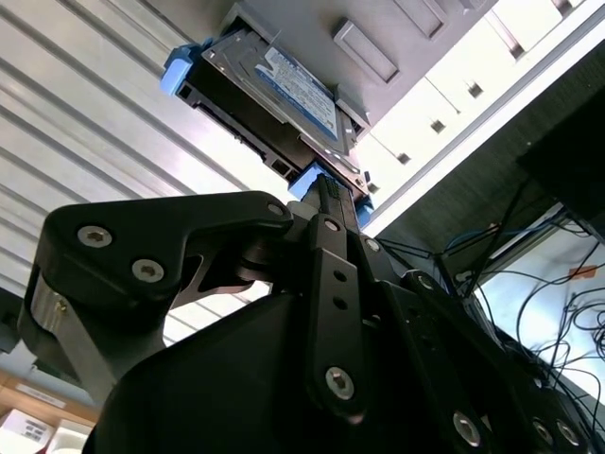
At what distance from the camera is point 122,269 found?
2.83 inches

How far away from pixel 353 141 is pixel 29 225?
0.354 meters

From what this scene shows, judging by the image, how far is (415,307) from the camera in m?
0.092

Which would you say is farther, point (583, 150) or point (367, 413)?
point (583, 150)

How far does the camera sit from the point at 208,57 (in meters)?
0.159

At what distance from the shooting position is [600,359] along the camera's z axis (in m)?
1.505

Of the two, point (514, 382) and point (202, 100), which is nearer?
point (514, 382)

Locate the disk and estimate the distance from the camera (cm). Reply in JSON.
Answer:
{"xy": [283, 90], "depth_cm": 20.0}

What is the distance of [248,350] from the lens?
7.1 cm

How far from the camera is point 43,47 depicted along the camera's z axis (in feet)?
0.975

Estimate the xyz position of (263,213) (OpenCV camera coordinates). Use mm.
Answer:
(-11, -3, 110)

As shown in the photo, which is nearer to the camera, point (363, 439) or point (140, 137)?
point (363, 439)

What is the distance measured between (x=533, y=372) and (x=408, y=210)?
83.8cm

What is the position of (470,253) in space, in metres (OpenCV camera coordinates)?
(0.627, 0.108, 1.381)

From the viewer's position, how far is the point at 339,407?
0.061 m

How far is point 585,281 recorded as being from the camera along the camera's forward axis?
129.1cm

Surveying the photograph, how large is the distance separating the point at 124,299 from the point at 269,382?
0.031 m

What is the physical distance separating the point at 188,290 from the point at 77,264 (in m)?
0.036
